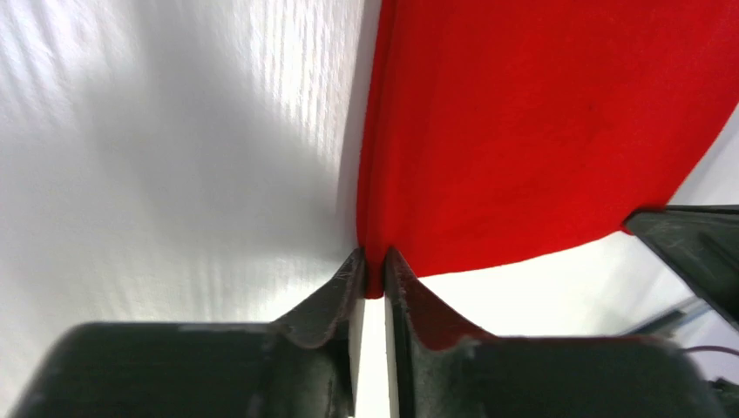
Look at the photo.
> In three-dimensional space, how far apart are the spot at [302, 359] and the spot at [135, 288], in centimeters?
9.7 centimeters
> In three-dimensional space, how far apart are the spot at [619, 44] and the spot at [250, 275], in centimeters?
16.9 centimeters
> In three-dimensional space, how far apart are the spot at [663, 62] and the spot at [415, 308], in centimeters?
17.2 centimeters
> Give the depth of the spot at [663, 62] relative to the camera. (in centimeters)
16.9 centimeters
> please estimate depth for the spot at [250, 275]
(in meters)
0.132 meters
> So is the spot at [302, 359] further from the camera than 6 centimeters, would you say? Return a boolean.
false
